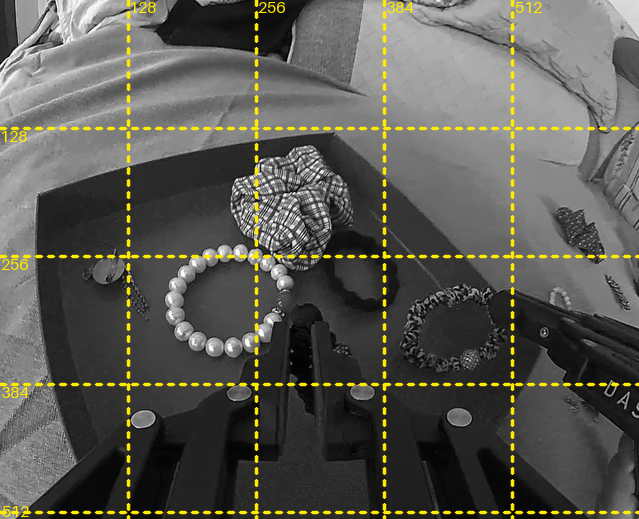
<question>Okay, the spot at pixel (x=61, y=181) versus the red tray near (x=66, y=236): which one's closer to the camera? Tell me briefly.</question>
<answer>The red tray near (x=66, y=236) is the nearer one.</answer>
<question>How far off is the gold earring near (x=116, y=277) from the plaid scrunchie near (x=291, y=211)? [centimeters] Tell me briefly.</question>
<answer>About 10.4 centimetres apart.</answer>
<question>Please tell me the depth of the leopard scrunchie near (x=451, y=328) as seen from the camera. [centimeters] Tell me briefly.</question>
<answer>Roughly 19.2 centimetres.</answer>
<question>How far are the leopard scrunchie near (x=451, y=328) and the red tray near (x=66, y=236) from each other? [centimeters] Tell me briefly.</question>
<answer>About 26.0 centimetres, straight-line.</answer>
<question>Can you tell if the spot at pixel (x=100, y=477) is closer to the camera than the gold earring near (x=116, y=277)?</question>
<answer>yes</answer>
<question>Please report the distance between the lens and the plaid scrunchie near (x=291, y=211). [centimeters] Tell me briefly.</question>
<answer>Roughly 17.1 centimetres from the viewpoint.</answer>
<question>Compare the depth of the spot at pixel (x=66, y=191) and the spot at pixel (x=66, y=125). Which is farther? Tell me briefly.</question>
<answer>That would be the spot at pixel (x=66, y=125).</answer>
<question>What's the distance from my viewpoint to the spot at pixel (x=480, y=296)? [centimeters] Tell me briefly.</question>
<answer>Maybe 15.8 centimetres.</answer>
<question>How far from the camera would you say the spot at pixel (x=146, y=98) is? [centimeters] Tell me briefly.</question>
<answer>I'd say 26.8 centimetres.</answer>
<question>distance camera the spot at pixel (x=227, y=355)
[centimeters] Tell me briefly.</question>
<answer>Estimated at 14.4 centimetres.</answer>
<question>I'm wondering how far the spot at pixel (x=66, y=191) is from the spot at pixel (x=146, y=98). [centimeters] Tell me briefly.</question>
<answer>~18.9 centimetres</answer>
